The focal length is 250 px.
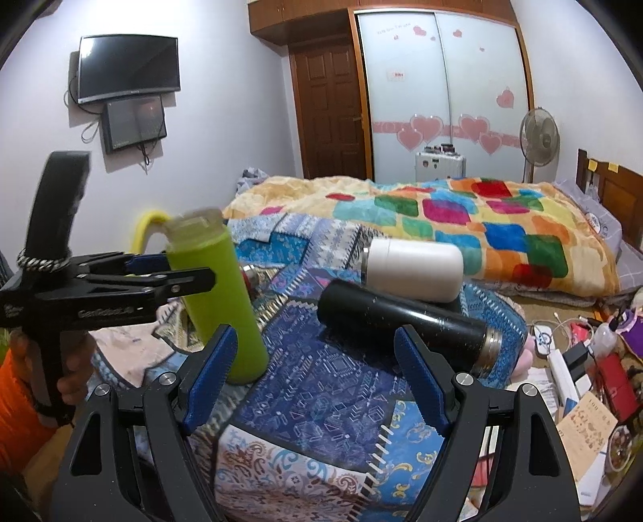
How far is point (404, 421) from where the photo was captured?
0.189m

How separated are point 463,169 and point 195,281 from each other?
1.914 m

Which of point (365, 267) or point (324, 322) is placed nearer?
point (324, 322)

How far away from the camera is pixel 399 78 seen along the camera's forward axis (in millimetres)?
1547

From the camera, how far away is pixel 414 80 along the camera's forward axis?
4.948 ft

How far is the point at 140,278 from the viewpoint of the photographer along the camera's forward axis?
130mm

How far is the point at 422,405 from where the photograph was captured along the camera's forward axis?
0.258ft

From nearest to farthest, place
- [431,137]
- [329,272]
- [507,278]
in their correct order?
[329,272], [507,278], [431,137]

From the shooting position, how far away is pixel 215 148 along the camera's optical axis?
1657mm

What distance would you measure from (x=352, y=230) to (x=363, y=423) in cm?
50.7

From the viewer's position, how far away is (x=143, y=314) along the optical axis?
0.379 ft

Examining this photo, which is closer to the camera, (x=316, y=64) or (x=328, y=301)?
(x=328, y=301)

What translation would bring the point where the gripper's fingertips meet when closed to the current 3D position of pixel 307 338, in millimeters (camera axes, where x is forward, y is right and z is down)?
(175, -10, 54)

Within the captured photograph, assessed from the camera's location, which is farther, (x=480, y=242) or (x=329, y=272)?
(x=480, y=242)

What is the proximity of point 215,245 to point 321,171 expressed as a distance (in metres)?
2.922

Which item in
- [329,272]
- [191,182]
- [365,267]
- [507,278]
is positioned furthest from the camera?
[191,182]

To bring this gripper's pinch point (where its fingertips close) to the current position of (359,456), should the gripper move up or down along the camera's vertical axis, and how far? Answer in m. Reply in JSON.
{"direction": "down", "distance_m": 0.127}

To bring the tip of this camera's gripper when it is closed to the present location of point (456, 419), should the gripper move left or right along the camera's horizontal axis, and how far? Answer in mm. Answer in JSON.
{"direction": "right", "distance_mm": 43}

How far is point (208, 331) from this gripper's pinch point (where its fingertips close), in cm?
13.0

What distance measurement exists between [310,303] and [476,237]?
54.3 centimetres

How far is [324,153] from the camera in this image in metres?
2.731

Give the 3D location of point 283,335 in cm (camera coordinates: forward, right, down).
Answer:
(31.6, -4.1, 9.0)

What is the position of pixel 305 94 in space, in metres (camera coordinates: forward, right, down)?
(2.415, -0.101, -2.012)

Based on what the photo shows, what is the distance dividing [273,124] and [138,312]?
2.757 m

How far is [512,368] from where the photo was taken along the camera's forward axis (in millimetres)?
309

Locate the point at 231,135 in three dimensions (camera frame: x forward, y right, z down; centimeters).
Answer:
(179.3, -69.4, -110.0)

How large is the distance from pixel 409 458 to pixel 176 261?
0.258m
